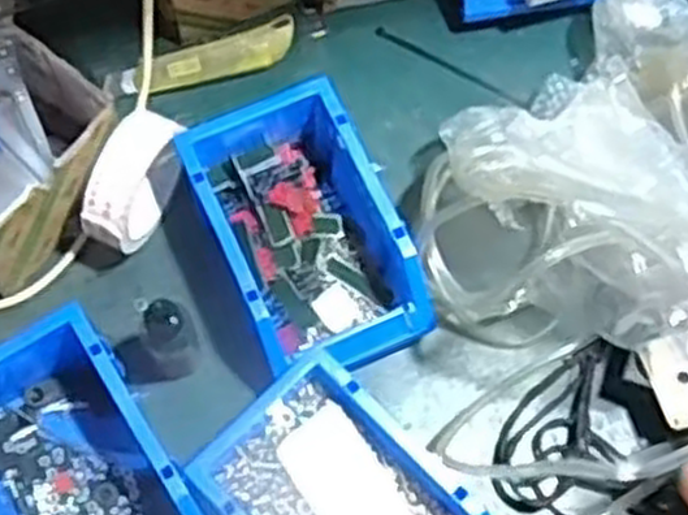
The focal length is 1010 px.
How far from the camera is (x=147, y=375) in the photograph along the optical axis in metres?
0.687

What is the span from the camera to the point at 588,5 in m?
0.773

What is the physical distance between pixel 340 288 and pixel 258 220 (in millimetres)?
73

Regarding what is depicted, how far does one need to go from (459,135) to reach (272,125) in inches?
5.12

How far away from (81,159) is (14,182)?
52 millimetres

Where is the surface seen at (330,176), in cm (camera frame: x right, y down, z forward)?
(-1.0, -5.8, 72.3)

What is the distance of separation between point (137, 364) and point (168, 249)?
0.089 meters

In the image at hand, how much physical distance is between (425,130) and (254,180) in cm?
13.9

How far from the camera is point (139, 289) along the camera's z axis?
2.337 ft

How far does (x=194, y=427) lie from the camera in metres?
0.683

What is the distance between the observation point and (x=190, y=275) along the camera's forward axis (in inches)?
28.27

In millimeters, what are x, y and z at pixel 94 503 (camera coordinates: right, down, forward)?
(-163, 161, 653)

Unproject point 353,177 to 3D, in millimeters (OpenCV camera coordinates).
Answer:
(6, -54, 686)

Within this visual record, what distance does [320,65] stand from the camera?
2.574 feet

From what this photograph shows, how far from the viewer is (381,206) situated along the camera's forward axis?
657 millimetres

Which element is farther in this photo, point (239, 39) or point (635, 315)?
point (239, 39)

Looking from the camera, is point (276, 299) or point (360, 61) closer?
point (276, 299)

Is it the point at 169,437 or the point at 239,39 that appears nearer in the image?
the point at 169,437

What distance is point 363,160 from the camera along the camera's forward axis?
668mm

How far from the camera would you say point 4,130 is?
0.656m

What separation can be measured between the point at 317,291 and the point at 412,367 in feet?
0.275
